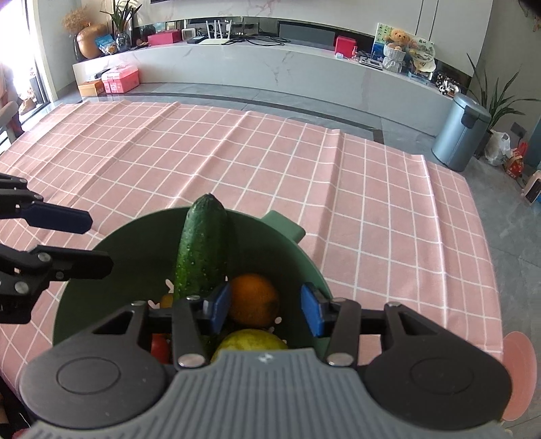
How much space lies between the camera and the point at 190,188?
0.31 m

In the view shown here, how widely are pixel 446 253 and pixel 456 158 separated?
118.8 cm

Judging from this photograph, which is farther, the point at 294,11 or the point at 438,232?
the point at 294,11

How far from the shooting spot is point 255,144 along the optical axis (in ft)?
1.26

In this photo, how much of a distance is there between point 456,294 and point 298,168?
27.2 centimetres

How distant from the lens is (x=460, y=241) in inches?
11.21

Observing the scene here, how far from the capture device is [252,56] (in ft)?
4.33

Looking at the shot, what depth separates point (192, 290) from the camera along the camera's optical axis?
158mm

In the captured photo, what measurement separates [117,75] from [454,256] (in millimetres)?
2162

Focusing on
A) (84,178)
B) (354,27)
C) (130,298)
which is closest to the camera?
(130,298)

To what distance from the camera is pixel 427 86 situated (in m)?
1.13

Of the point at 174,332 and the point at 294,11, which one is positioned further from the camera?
the point at 294,11

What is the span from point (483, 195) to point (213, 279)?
152.0 cm

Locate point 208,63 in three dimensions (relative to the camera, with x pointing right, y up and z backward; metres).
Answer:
(-0.396, 1.106, -1.420)

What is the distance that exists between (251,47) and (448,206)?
1.48m

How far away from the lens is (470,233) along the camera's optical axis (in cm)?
29.5

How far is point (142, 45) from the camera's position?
1.50 meters

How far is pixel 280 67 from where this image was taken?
133.2cm

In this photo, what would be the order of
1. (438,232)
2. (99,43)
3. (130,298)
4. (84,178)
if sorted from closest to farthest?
(130,298)
(438,232)
(84,178)
(99,43)

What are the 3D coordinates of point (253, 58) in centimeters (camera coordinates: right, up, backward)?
(-8.8, 105.8, -133.2)

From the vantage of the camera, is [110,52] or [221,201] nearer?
[221,201]

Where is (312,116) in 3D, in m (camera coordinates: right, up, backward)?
(0.250, 0.611, -1.287)

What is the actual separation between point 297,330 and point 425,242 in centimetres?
21.3
